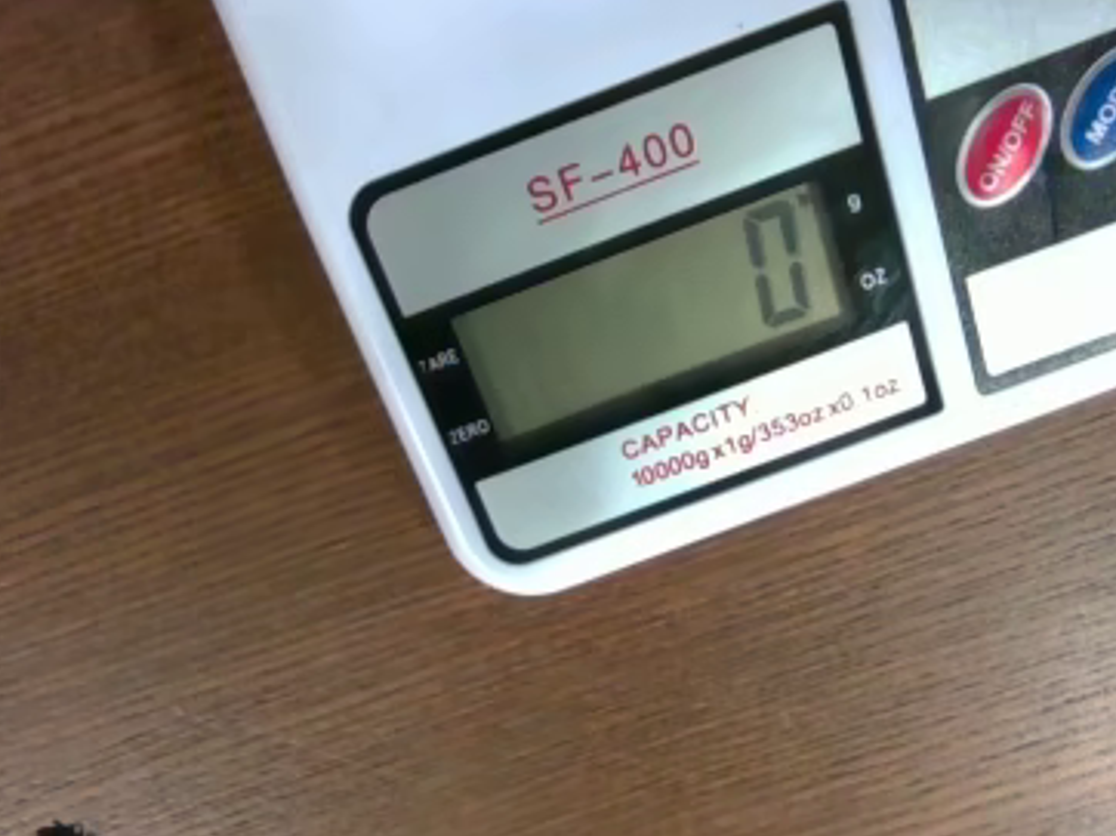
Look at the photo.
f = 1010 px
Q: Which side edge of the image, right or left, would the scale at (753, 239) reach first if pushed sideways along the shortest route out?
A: right
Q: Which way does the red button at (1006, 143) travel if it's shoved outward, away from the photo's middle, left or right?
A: right
